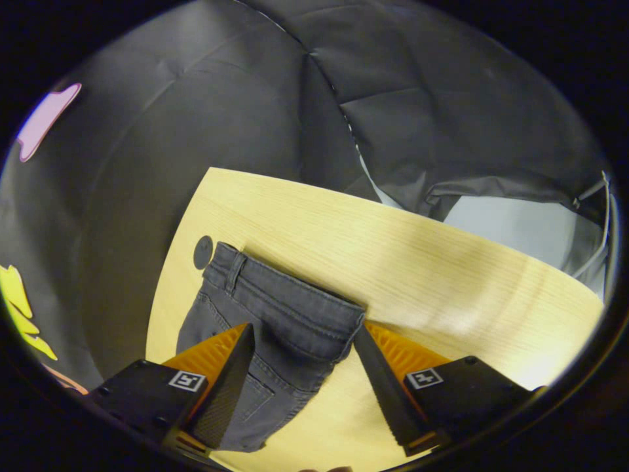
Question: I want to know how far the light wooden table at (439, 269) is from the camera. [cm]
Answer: 11.9 centimeters

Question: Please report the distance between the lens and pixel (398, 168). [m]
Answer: 0.728 meters

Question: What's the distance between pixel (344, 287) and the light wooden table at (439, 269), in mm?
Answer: 71 millimeters

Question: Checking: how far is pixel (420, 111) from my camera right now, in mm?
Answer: 462 millimeters

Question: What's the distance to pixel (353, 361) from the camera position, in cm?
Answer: 12.4 centimeters

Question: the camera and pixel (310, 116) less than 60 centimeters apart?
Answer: yes

